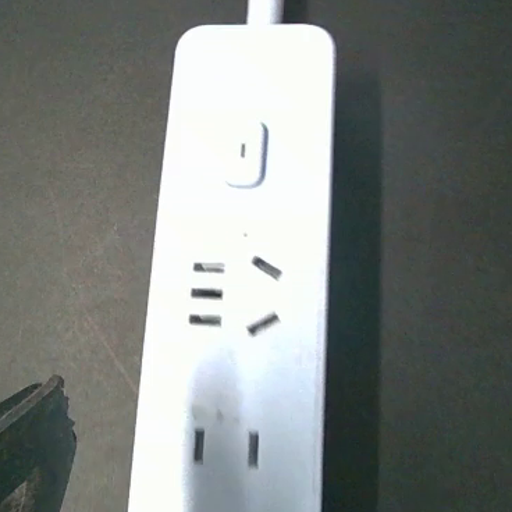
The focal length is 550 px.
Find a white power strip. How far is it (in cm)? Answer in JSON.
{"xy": [228, 434], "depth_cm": 12.4}
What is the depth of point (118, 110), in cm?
17.7
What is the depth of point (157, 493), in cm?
12.2
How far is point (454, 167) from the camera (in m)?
0.163
